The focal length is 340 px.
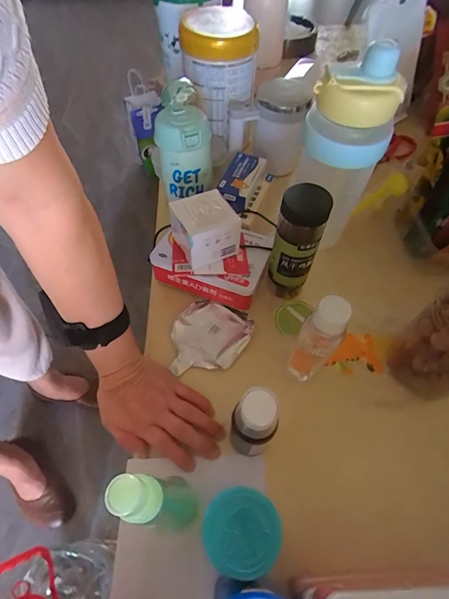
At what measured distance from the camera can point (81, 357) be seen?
888 mm

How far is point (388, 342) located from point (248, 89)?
1.464ft

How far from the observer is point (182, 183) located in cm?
50.1

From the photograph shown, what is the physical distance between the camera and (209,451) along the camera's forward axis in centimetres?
36.3

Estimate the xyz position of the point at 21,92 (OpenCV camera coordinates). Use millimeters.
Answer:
(-119, -122, 200)

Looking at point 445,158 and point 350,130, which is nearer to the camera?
point 350,130

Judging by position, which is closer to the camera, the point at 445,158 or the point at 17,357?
the point at 445,158

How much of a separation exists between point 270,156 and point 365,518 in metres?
0.526

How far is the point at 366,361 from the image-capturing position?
428 millimetres

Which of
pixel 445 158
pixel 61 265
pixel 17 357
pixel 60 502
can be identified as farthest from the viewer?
pixel 60 502

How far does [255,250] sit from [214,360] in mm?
160

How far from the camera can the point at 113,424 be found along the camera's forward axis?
1.211 ft

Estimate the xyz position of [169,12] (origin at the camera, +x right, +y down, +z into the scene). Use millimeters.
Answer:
(-98, -508, 601)

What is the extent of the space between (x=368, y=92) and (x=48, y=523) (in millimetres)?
953

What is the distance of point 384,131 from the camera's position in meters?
0.362

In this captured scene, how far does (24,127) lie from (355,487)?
459mm

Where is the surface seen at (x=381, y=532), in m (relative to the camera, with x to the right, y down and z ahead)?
(0.169, 0.250, 0.365)

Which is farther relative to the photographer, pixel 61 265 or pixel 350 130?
pixel 350 130

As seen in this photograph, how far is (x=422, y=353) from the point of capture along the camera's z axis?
0.375 m

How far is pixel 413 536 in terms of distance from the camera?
358 mm

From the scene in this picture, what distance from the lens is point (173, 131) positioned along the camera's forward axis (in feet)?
1.466

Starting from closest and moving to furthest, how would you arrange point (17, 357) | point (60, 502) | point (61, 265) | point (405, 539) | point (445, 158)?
point (61, 265) → point (405, 539) → point (445, 158) → point (17, 357) → point (60, 502)

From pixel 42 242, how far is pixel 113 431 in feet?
0.708
